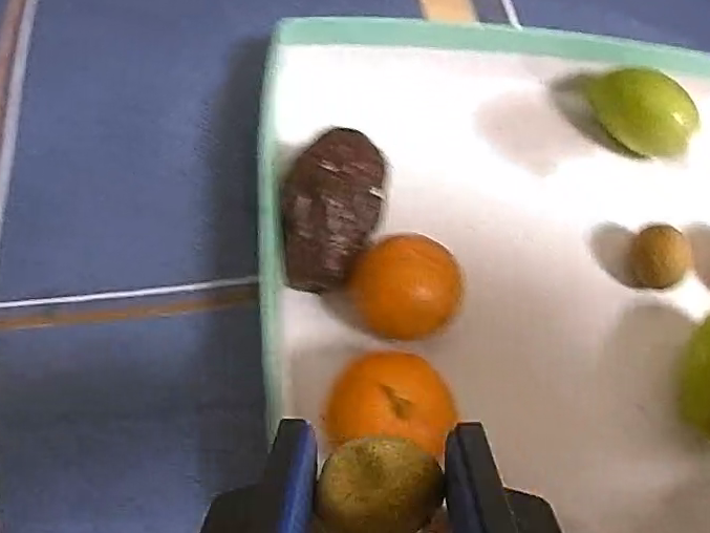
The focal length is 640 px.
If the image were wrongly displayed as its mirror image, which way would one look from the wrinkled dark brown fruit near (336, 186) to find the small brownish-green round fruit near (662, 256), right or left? left
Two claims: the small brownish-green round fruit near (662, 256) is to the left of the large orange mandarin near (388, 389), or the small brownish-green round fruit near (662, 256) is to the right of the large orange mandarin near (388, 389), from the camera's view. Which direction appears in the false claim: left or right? left
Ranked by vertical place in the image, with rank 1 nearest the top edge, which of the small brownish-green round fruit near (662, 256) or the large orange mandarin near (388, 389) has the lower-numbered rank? the small brownish-green round fruit
